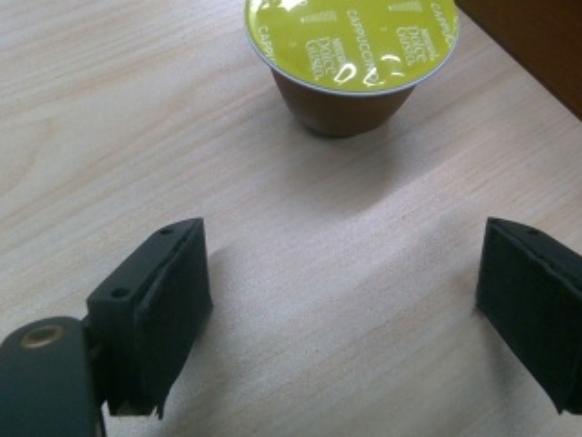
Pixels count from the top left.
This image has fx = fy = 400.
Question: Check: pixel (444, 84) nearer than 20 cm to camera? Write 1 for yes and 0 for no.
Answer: 1

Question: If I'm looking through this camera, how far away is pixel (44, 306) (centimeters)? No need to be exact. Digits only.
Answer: 11

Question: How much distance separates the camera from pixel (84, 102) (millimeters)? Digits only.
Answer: 134

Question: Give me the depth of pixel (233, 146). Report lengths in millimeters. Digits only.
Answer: 127

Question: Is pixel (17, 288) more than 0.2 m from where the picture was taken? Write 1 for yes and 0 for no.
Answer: 0

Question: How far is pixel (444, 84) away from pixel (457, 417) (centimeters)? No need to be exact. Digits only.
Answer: 11

